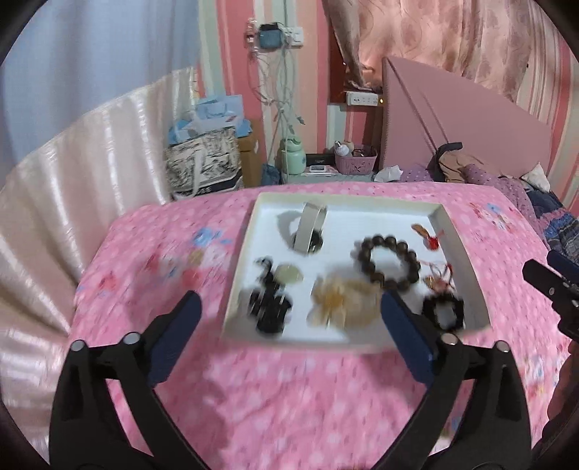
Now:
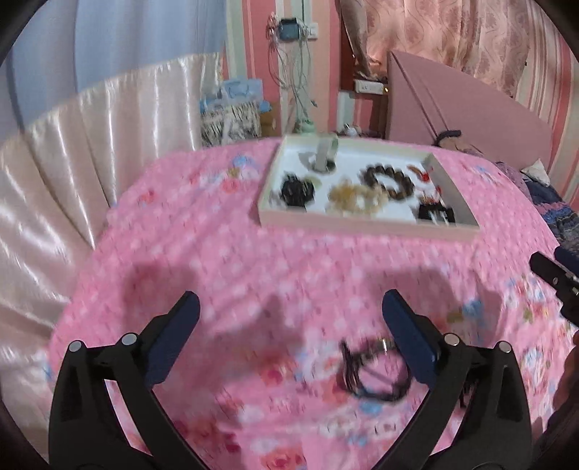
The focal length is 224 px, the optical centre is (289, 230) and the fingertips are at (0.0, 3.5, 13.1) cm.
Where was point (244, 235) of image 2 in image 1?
[208, 359]
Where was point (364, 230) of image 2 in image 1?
[352, 350]
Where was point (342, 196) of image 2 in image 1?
[328, 304]
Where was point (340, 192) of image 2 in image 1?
[326, 297]
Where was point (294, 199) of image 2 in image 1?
[267, 315]
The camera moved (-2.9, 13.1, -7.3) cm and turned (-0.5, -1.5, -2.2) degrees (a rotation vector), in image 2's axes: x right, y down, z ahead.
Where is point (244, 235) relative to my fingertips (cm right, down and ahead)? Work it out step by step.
In image 1: (208, 359)
Lens distortion: too large to triangulate
Estimated depth ≈ 28.8 cm
Right of the camera = (x - centre x) × depth / focal length = (244 - 289) × 28.8 / 224 = -5.8 cm
Down from the camera = (y - centre y) × depth / focal length = (235 - 230) × 28.8 / 224 = 0.6 cm
From the fingertips = (right, down, depth) - fingertips = (-5.8, 0.6, 28.8) - (0.0, 3.5, 13.1) = (-5.8, -2.9, 15.7) cm
If I closed now, would that point be between the fingertips? no
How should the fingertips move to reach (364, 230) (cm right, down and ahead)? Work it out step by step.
In image 1: (352, 350)
Lens distortion: too large to triangulate
Estimated depth ≈ 27.7 cm
Right of the camera ≈ 9.6 cm
Down from the camera ≈ 0.0 cm
From the fingertips = (right, down, depth) - fingertips = (9.6, 0.0, 27.7) - (0.0, 3.5, 13.1) = (9.6, -3.5, 14.6) cm
If I closed now, would that point be between the fingertips? no
